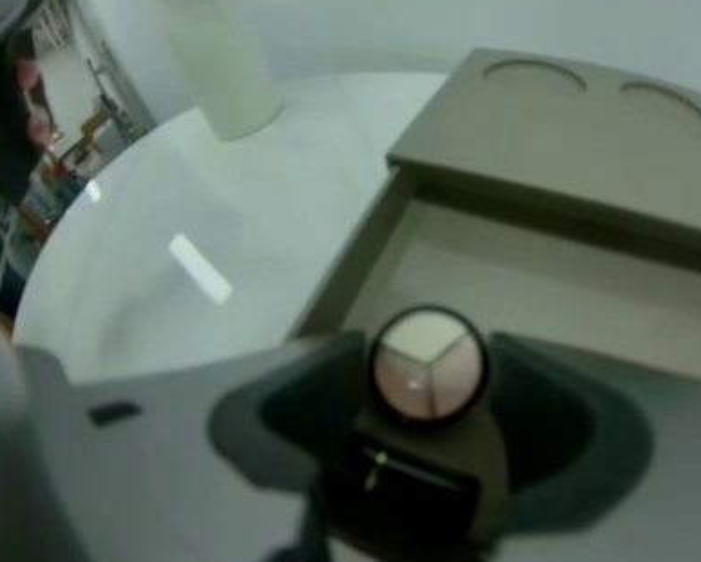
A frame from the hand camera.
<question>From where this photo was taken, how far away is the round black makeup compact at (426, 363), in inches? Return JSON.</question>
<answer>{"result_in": 4.0}</answer>
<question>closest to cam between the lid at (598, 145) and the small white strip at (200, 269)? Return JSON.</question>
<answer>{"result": "lid"}</answer>
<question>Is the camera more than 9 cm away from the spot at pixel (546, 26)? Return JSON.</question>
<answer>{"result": true}</answer>
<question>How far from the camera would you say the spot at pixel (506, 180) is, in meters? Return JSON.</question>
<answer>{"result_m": 0.103}</answer>
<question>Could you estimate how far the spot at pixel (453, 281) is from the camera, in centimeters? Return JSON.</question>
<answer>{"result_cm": 13.6}</answer>
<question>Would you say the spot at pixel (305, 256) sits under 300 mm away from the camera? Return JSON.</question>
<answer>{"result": true}</answer>
